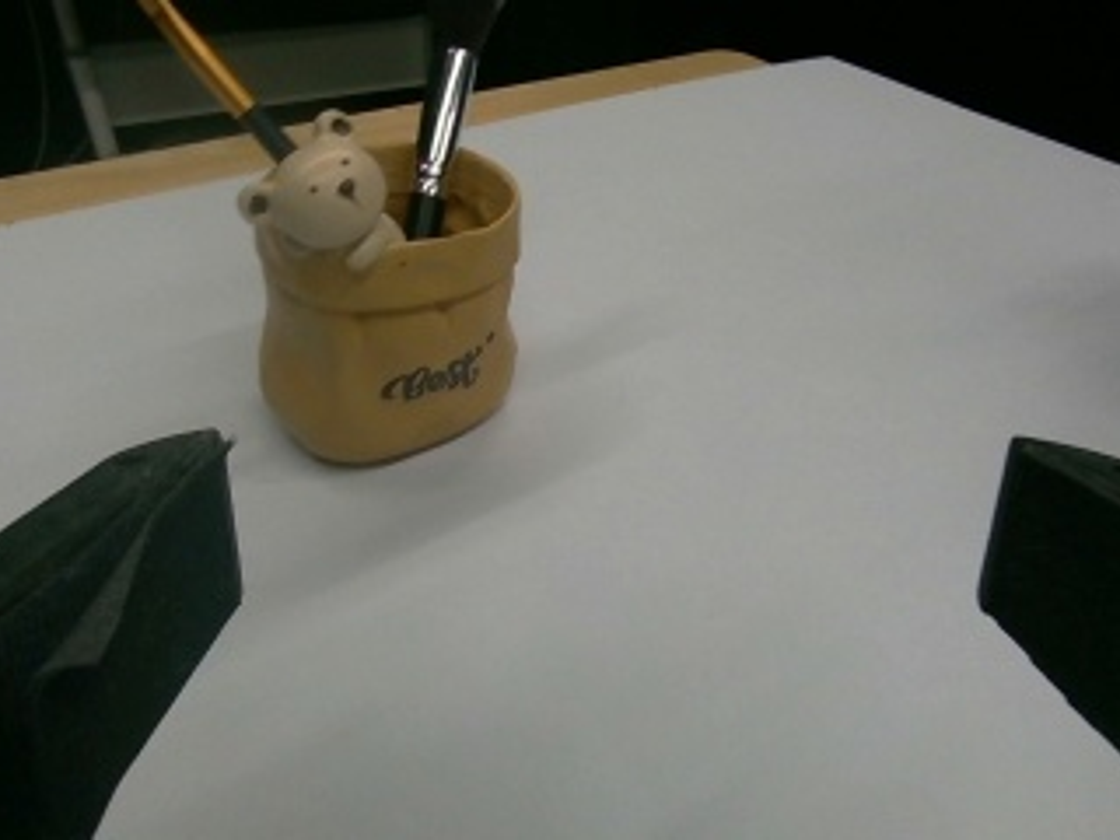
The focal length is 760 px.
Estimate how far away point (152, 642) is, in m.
0.07
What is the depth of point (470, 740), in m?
0.18
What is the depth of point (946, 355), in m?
0.31
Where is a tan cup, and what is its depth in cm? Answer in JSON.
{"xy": [390, 341], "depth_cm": 21.2}
